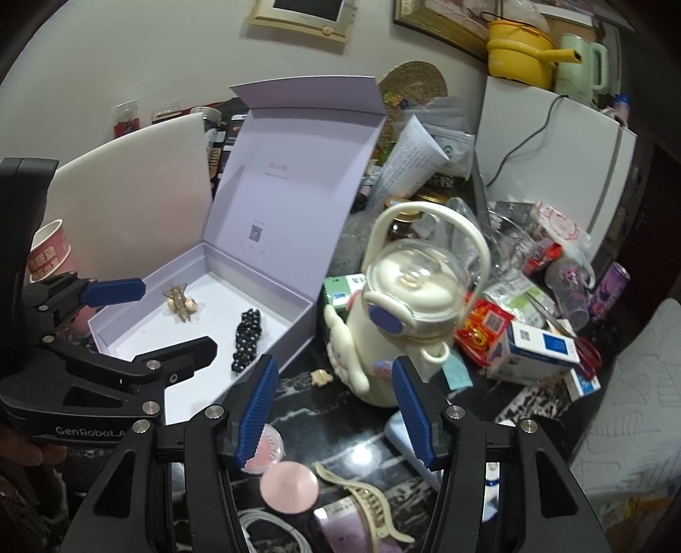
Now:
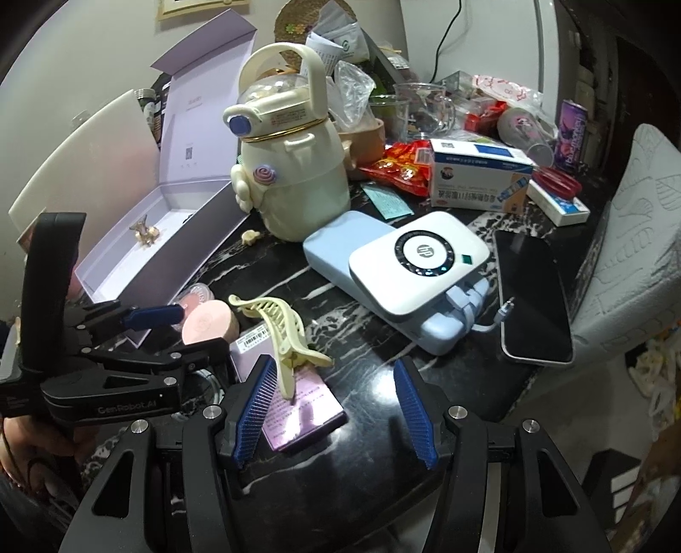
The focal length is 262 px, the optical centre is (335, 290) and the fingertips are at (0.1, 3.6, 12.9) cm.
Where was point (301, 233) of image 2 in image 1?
[384, 405]
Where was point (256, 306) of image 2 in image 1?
[351, 489]
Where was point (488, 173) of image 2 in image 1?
[544, 366]
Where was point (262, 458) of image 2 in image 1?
out of view
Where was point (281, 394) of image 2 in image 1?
out of view
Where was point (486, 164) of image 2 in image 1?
[546, 360]
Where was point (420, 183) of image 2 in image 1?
[483, 352]
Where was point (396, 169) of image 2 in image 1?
[469, 332]
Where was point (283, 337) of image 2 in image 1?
[381, 523]
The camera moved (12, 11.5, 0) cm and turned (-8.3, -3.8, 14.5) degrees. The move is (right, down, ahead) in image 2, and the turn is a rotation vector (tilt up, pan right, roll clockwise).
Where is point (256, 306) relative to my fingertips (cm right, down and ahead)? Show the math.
Match in image 1: (351, 489)
Lens distortion: too large to triangulate
Depth by eye: about 19.0 cm
Right of the camera: about -5.9 cm
Down from the camera: about 1.2 cm
From the fingertips = (right, down, depth) - fingertips = (-5.9, 1.2, 19.0) - (0.1, 3.6, 12.9) = (-6.0, -2.4, 6.1) cm
Would closing now pinch that exact spot? no
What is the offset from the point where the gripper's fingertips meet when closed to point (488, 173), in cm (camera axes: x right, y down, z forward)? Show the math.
Match in image 1: (544, 366)
Lens distortion: too large to triangulate
Depth by eye: about 22.5 cm
Right of the camera: about 16.4 cm
Down from the camera: about -12.5 cm
From the fingertips = (right, down, depth) - fingertips = (16.4, -12.5, 22.5) - (0.1, 3.6, 12.9) = (16.3, -16.1, 9.6) cm
Would closing now pinch that exact spot? no
